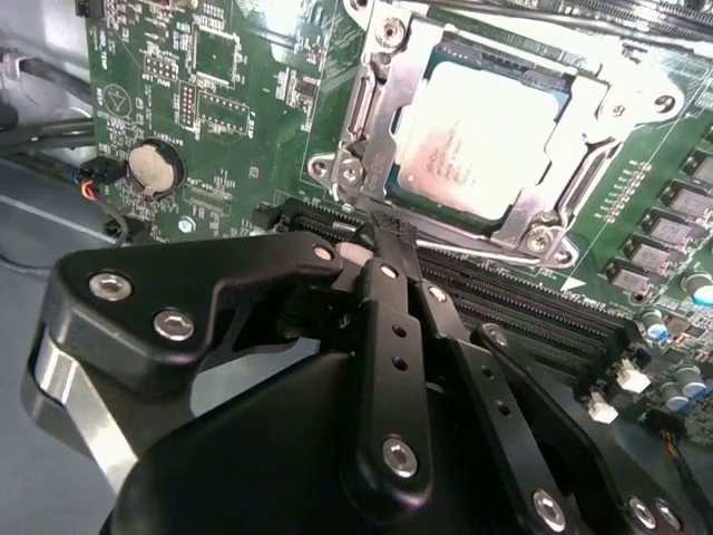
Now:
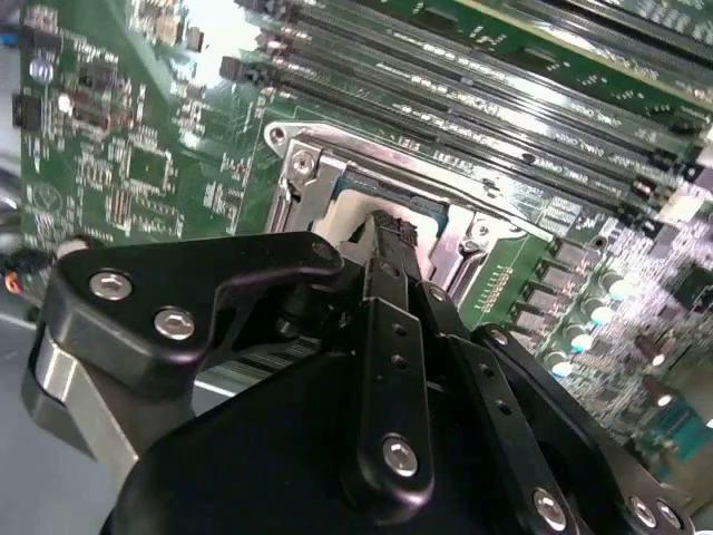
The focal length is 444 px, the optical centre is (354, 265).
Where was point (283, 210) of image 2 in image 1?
[366, 95]
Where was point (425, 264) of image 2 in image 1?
[536, 160]
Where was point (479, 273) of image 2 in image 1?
[605, 171]
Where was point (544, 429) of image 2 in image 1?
on the gripper
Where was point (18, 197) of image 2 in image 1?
[89, 105]
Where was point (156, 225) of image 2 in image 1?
[226, 125]
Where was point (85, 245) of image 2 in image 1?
[155, 151]
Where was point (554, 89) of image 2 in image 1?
out of view
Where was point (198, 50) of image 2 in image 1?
out of view
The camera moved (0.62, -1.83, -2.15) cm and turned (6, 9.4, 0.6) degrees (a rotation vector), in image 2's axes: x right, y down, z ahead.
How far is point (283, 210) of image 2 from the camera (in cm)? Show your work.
Same point in image 1: (366, 95)
Lens distortion: small
Without the rotation = (366, 95) rotated by (-6, -9.4, -0.6) degrees = (292, 145)
Parallax in y = 145 − 210 = -65 px
Pixels from centre = 145 − 265 = -120 px
Depth = (focal length × move down − pixels from centre × move ahead) / parallax = (444 × (-1.83) − (-120) × (-2.15)) / (-65) = (-812.52 − 258) / (-65) = -1070.52 / (-65) = 16.5 cm
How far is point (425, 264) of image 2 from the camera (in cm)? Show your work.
Same point in image 1: (536, 160)
Lens distortion: small
Without the rotation = (536, 160) rotated by (-6, -9.4, -0.6) degrees = (452, 211)
Parallax in y = 211 − 264 = -53 px
Pixels from centre = 211 − 265 = -54 px
Depth = (focal length × move down − pixels from centre × move ahead) / parallax = (444 × (-1.83) − (-54) × (-2.15)) / (-53) = (-812.52 − 116.1) / (-53) = -928.62 / (-53) = 17.5 cm
